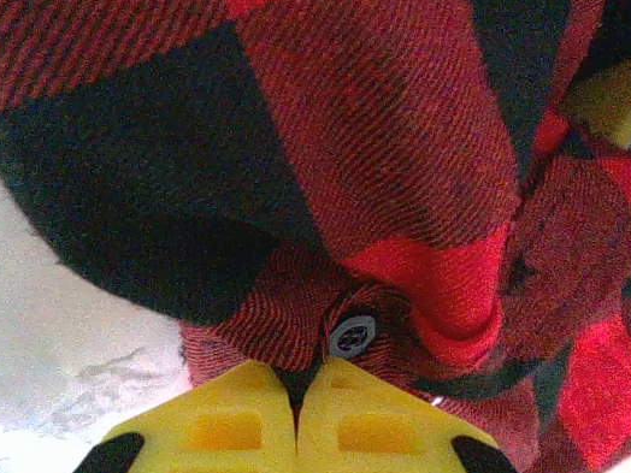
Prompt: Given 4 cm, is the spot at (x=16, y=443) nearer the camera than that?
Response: no

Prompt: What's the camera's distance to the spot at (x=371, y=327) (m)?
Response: 0.092

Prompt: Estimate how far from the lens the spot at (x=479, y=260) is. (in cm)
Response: 7.5

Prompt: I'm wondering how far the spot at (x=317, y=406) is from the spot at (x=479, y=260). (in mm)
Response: 34

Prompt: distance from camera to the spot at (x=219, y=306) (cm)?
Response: 7.6

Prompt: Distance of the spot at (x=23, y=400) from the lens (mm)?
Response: 88

